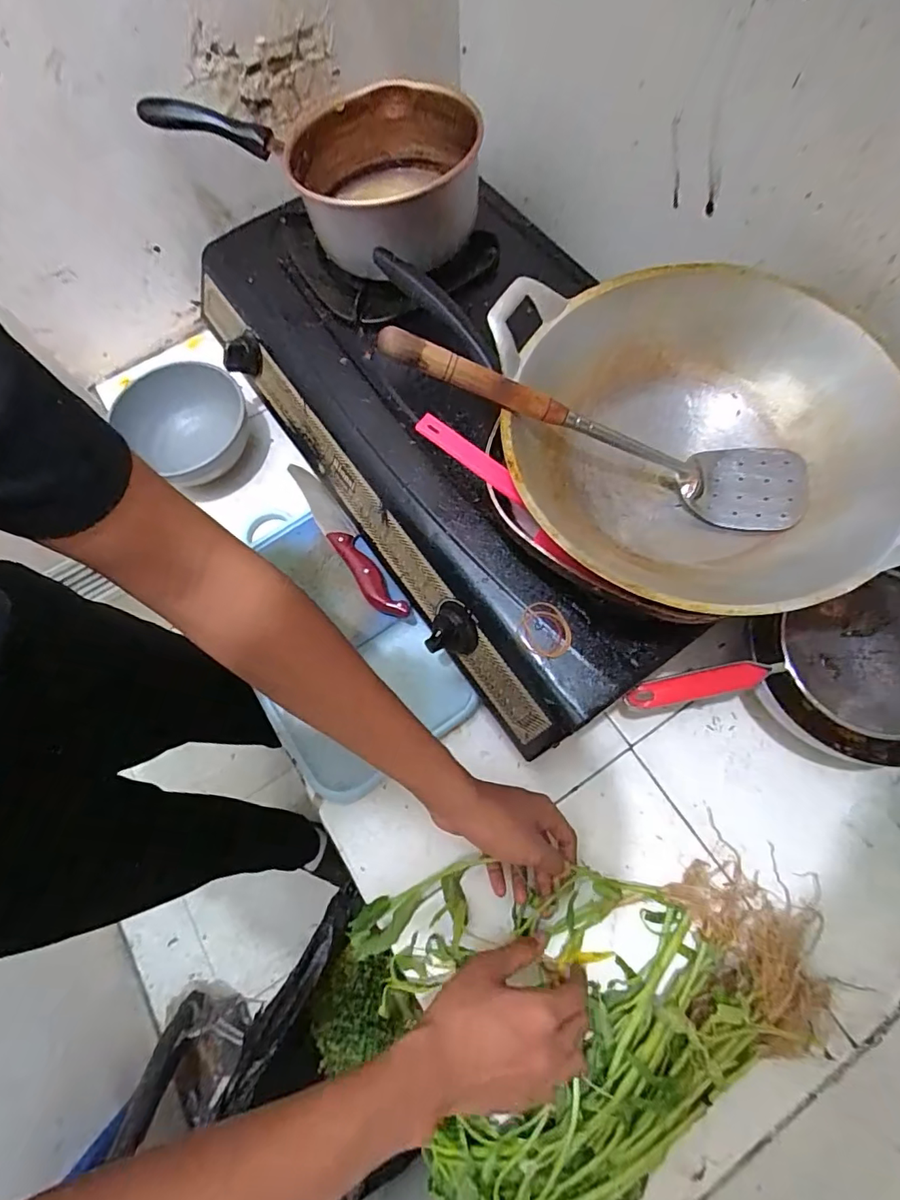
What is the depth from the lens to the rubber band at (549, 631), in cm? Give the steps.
Opposite edges: (544, 602), (544, 659)
Real size across the view ≈ 5.0 cm
Apparent size = 659 - 602 = 57 px
Focal length ≈ 510 px
Depth = focal length × real size / apparent size = 510 × 5.0 / 57 = 44.7 cm
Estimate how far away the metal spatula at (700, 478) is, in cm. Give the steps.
Opposite edges: (378, 349), (807, 484)
Real size across the view ≈ 35.6 cm
Apparent size = √((807 - 378)² + (484 - 349)²) = 450 px
Depth = focal length × real size / apparent size = 510 × 35.6 / 450 = 40.3 cm
